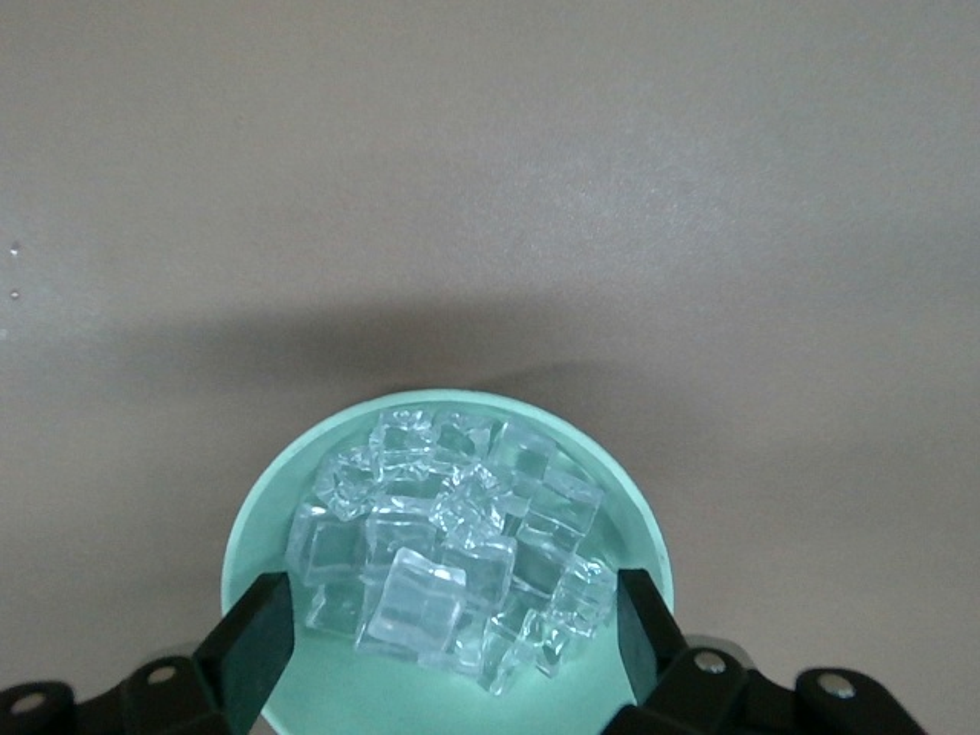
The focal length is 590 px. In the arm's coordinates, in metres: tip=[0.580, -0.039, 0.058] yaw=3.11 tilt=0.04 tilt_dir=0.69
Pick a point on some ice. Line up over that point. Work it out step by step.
Ice: pixel (423, 596)
Where the gripper would land: (463, 528)
Gap right in the picture ≈ -0.015 m
Gap up in the picture ≈ -0.024 m
Picture right, in the arm's axes = (cos(yaw), sin(yaw)) = (cos(3.11), sin(3.11)) = (-1.000, 0.032)
Picture up, in the arm's axes = (-sin(yaw), cos(yaw)) = (-0.032, -1.000)
Move = gap right × picture right + gap up × picture up = -0.015 × (-1.000, 0.032) + (-0.024) × (-0.032, -1.000) = (0.016, 0.024) m
Target = tip + move = (0.580, -0.039) + (0.016, 0.024) = (0.596, -0.015) m
Length of the move = √(0.016² + 0.024²) = 0.029 m
Lined up before the move (within 0.02 m)? 0.029 ≥ 0.02, so no
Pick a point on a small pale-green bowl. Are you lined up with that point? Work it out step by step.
Small pale-green bowl: pixel (334, 689)
Where the gripper would land: (463, 528)
Gap right in the picture ≈ -0.045 m
Gap up in the picture ≈ -0.053 m
Picture right, in the arm's axes = (cos(yaw), sin(yaw)) = (cos(3.11), sin(3.11)) = (-1.000, 0.032)
Picture up, in the arm's axes = (-sin(yaw), cos(yaw)) = (-0.032, -1.000)
Move = gap right × picture right + gap up × picture up = -0.045 × (-1.000, 0.032) + (-0.053) × (-0.032, -1.000) = (0.047, 0.052) m
Target = tip + move = (0.580, -0.039) + (0.047, 0.052) = (0.627, 0.013) m
Length of the move = √(0.047² + 0.052²) = 0.070 m
Lined up (within 0.02 m)? 0.070 ≥ 0.02, so no
